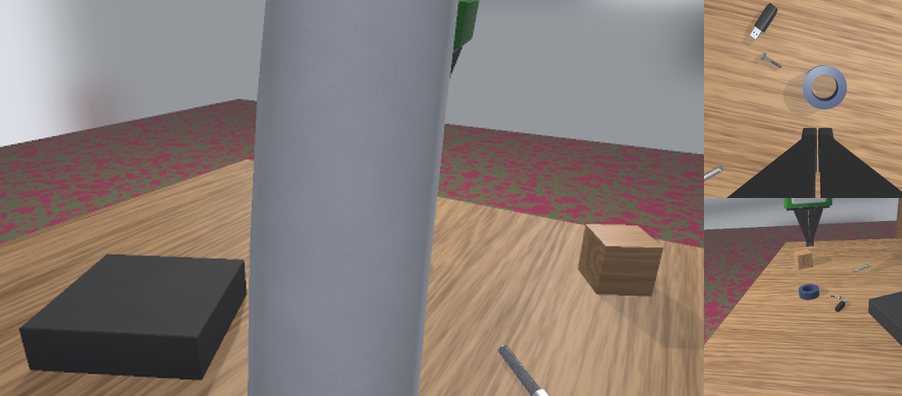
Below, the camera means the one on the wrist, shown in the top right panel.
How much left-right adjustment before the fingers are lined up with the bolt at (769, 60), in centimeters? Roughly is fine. 6 centimeters left.
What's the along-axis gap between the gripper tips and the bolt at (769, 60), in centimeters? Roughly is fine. Still 12 centimeters.
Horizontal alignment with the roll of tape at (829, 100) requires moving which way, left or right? It's right for the roll of tape at (829, 100).
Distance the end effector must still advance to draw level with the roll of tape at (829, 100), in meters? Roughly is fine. 0.11 meters.
